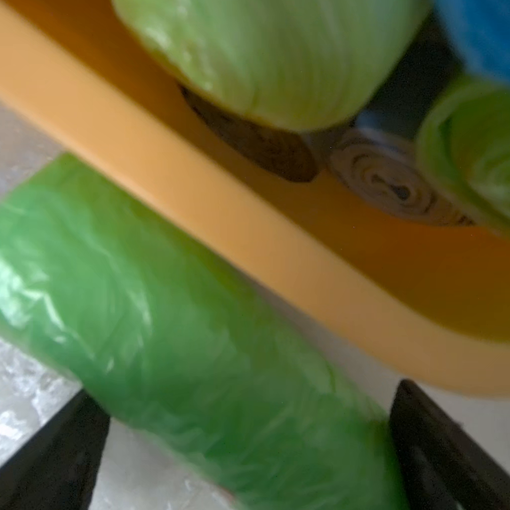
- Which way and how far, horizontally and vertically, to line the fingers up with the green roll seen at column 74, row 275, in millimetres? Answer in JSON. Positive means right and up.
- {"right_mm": -33, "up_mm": 50}
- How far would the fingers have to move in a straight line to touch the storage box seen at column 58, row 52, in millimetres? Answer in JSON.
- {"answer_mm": 92}
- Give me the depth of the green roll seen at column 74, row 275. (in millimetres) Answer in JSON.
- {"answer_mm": 64}
